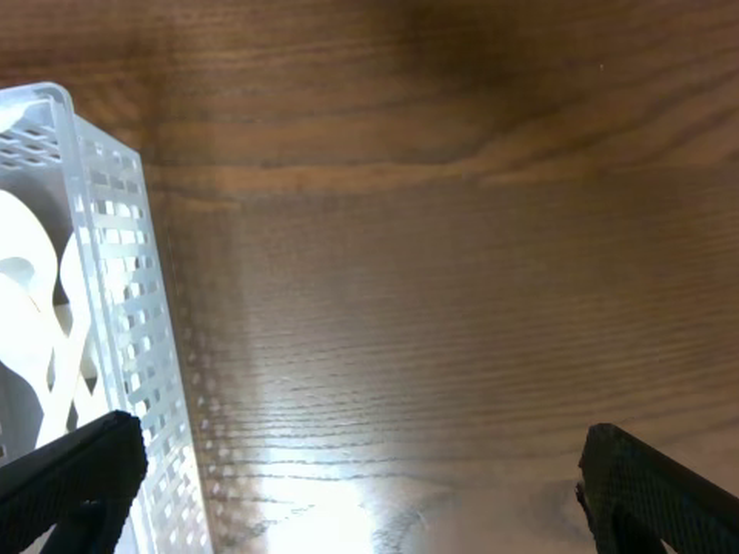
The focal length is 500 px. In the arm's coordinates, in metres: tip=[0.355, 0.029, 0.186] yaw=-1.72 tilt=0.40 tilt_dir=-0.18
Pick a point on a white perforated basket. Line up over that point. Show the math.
White perforated basket: at (5, 139)
Spot straight below the gripper: (355, 325)
Gap right in the picture ≈ -0.164 m
Gap up in the picture ≈ 0.094 m
Picture right, in the arm's axes = (cos(yaw), sin(yaw)) = (cos(-1.72), sin(-1.72)) = (-0.149, -0.989)
Picture up, in the arm's axes = (-sin(yaw), cos(yaw)) = (0.989, -0.149)
Move = gap right * picture right + gap up * picture up = -0.164 * (-0.149, -0.989) + 0.094 * (0.989, -0.149) = (0.117, 0.148) m
New position = tip + move = (0.355, 0.029) + (0.117, 0.148) = (0.472, 0.177) m
Length of the move = sqrt(0.117^2 + 0.148^2) = 0.189 m
Lined up before the move (within 0.02 m)? 0.189 >= 0.02, so no
